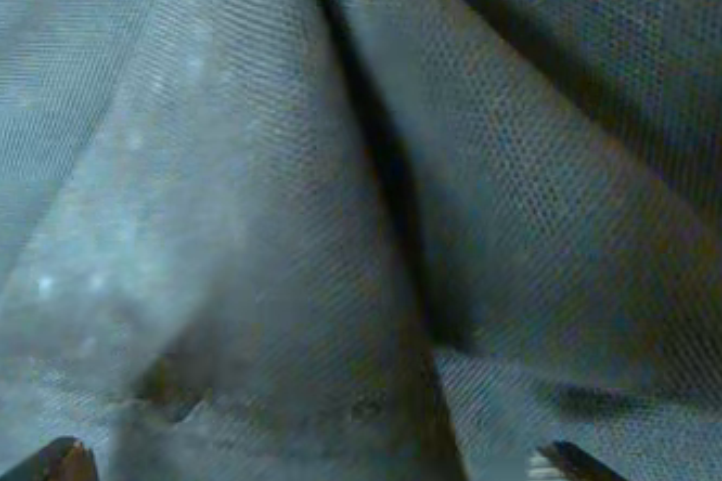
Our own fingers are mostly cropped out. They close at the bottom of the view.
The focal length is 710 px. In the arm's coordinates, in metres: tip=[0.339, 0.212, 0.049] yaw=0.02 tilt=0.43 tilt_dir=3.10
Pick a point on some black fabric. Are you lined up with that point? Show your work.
Black fabric: at (339, 170)
Going straight down, the gripper lands at: (429, 293)
Gap right in the image ~ -0.006 m
Gap up in the image ~ 0.035 m
Image right, in the arm's axes = (cos(yaw), sin(yaw)) = (cos(0.02), sin(0.02)) = (1.000, 0.020)
Image up, in the arm's axes = (-sin(yaw), cos(yaw)) = (-0.020, 1.000)
Move = gap right * image right + gap up * image up = -0.006 * (1.000, 0.020) + 0.035 * (-0.020, 1.000) = (-0.007, 0.035) m
New position = tip + move = (0.339, 0.212) + (-0.007, 0.035) = (0.332, 0.247) m
Distance to move = sqrt((-0.007)**2 + 0.035**2) = 0.036 m
Lined up (within 0.02 m)? 0.036 >= 0.02, so no
